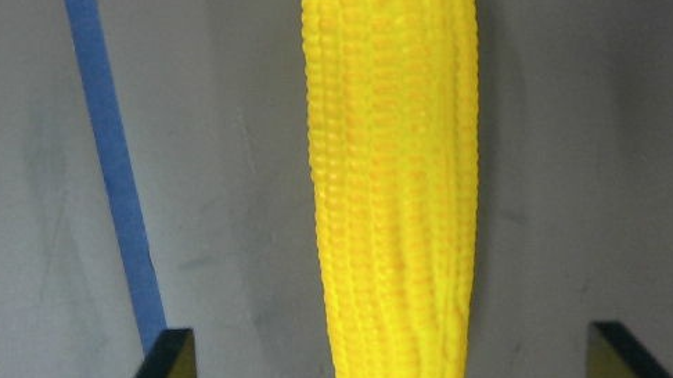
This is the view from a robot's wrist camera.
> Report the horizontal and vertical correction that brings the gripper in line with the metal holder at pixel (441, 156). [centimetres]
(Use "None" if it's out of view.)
None
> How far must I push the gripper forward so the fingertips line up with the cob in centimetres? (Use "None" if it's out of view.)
~1.8 centimetres
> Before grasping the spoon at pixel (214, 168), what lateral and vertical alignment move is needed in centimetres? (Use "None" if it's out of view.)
None
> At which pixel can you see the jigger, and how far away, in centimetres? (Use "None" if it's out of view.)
None
